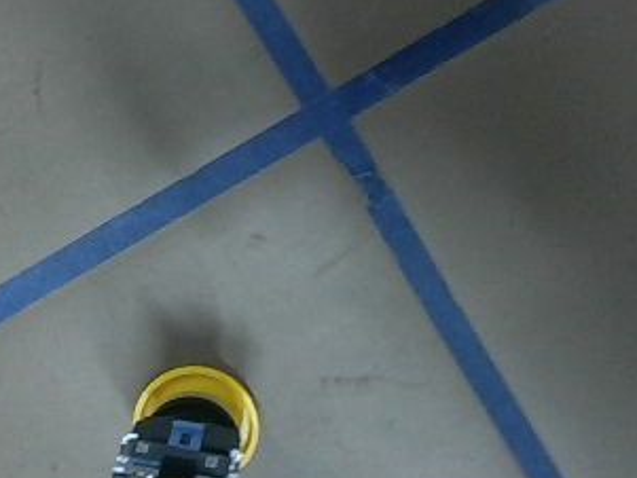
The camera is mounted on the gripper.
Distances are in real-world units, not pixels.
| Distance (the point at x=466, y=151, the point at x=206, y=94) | 79 mm |
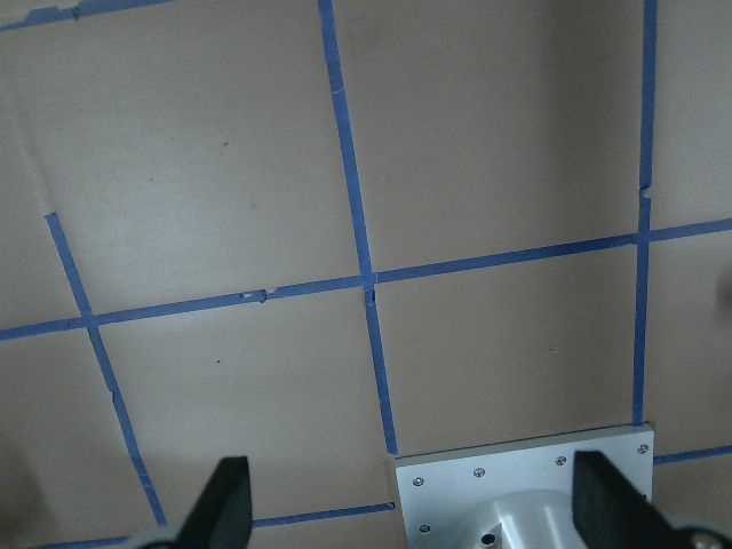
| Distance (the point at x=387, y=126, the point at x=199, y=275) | 200 mm |
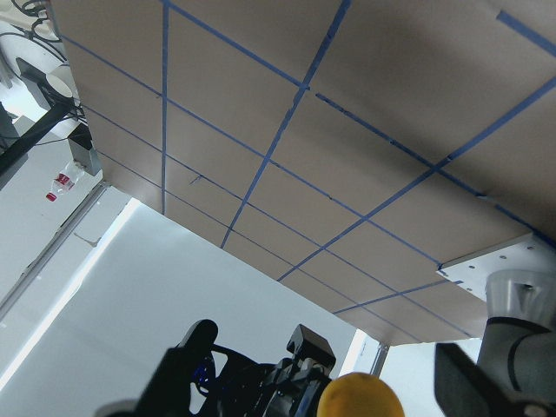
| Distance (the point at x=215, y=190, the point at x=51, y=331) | 1680 mm |
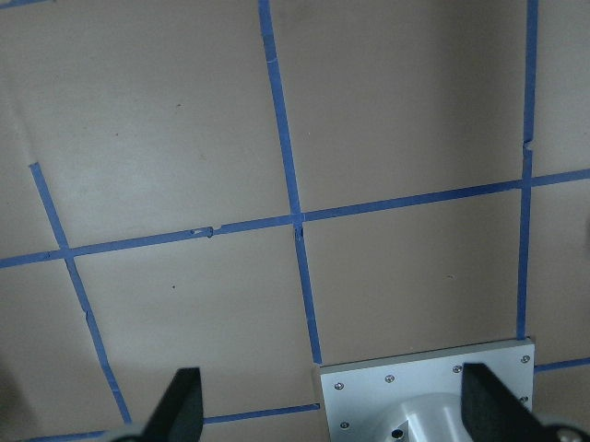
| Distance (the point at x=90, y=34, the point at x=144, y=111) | 78 mm |
